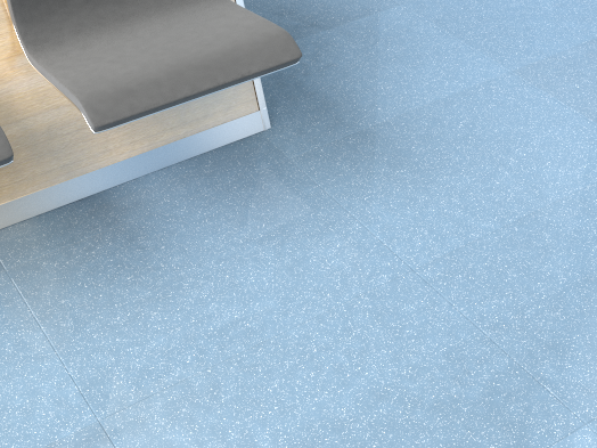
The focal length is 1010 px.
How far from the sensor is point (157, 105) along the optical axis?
2007mm

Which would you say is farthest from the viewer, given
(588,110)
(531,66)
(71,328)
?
(531,66)

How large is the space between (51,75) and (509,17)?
1558mm

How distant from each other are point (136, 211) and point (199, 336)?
1.44 feet

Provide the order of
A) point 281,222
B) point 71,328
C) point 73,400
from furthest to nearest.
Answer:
point 281,222 > point 71,328 > point 73,400

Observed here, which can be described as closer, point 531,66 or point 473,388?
point 473,388

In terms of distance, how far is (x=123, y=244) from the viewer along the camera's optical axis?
89.2 inches

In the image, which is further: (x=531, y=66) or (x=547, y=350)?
(x=531, y=66)

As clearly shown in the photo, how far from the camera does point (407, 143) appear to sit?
2.56 meters

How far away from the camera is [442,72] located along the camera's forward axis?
9.26 feet

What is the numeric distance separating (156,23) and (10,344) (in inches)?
30.6

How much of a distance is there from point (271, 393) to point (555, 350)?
1.85 feet

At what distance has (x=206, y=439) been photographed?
6.07ft

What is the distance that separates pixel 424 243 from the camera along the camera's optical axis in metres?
2.26

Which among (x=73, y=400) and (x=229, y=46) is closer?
(x=73, y=400)

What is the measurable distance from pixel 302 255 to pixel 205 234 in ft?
0.76

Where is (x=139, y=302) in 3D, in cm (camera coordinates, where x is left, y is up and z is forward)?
(33, -16, 212)

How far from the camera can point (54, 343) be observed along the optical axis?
2032mm

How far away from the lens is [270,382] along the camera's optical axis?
1.95m

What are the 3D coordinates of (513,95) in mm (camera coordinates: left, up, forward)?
(-580, 348, 2728)

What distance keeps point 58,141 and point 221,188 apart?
1.31 feet

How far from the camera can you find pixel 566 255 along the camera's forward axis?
7.31 ft

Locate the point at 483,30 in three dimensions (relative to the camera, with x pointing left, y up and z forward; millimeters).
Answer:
(-554, 580, 3006)
